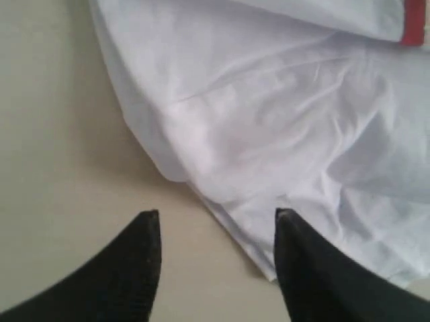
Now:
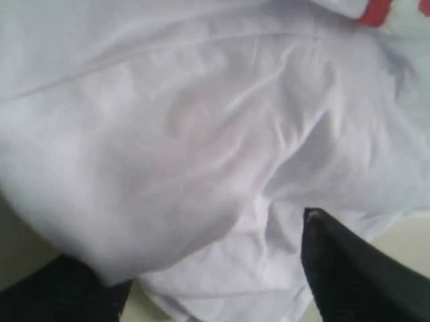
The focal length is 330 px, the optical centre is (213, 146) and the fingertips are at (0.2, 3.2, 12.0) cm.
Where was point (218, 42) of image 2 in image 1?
[290, 68]
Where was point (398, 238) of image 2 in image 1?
out of view
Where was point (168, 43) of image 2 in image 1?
[257, 70]
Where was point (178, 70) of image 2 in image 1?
[263, 87]
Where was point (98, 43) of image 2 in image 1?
[215, 72]
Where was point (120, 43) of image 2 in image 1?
[228, 72]
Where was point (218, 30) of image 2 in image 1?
[290, 60]
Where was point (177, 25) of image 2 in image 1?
[262, 59]
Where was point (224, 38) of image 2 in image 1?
[295, 65]
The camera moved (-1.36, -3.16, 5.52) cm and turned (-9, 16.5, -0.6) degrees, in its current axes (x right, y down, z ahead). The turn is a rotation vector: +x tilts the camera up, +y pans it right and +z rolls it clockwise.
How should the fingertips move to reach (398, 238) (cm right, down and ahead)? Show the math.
Match in image 1: out of view, so can't triangulate
Depth ≈ 26.6 cm
Right of the camera ≈ 14.7 cm
Down from the camera ≈ 7.4 cm
From the fingertips = (right, down, depth) - fingertips = (14.7, 7.4, 26.6) - (0.2, 3.2, 12.0) = (14.5, 4.2, 14.6) cm
Between the fingers? no
